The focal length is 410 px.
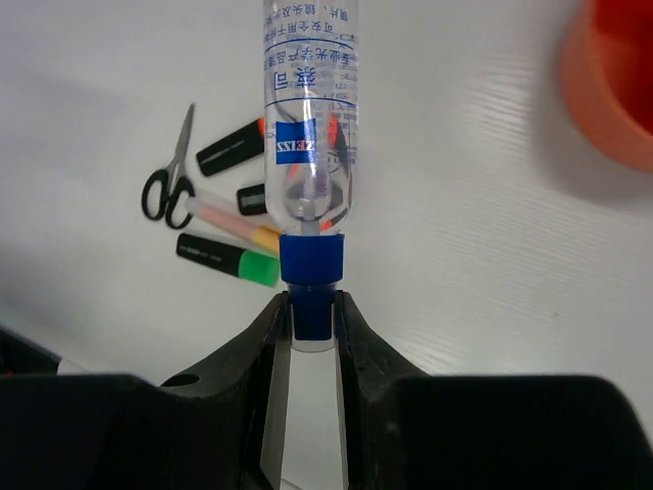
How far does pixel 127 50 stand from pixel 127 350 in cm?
30.4

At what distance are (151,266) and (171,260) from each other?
27 millimetres

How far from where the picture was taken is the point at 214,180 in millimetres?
369

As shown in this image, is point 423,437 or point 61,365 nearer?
point 423,437

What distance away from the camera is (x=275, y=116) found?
0.127 m

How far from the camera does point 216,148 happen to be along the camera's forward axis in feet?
1.153

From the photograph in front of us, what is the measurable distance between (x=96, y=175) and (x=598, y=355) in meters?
0.477

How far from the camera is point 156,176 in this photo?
15.11 inches

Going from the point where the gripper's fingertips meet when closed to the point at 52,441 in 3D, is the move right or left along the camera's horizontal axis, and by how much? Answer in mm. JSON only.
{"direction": "left", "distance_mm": 16}

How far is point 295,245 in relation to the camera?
13.2 cm

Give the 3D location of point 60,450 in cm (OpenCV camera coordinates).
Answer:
(-2.0, 1.5, 3.0)

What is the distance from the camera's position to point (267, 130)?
0.429 feet

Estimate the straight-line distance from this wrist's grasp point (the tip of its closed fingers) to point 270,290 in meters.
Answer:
0.220

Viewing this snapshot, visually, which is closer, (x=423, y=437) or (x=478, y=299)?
(x=423, y=437)

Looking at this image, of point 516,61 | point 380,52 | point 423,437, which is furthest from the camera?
point 380,52

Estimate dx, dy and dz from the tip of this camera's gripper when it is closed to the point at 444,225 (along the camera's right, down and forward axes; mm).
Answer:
(94, -37, 160)

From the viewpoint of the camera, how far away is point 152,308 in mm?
411

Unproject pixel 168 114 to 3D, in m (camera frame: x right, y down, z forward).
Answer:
(-0.150, -0.125, 0.377)

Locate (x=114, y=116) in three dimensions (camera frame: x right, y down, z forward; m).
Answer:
(-0.213, -0.131, 0.398)

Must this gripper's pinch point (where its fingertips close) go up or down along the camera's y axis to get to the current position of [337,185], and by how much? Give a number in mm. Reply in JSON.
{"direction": "up", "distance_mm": 39}

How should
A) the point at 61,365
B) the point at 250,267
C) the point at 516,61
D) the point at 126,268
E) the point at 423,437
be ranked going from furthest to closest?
the point at 61,365
the point at 126,268
the point at 250,267
the point at 516,61
the point at 423,437

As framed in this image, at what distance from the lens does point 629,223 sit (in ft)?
0.886

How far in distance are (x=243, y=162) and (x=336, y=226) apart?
0.248 meters

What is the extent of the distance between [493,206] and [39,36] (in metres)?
0.482

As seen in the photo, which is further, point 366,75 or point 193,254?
point 193,254

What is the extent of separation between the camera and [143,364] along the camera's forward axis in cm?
42.4

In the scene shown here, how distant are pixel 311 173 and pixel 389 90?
8.49 inches
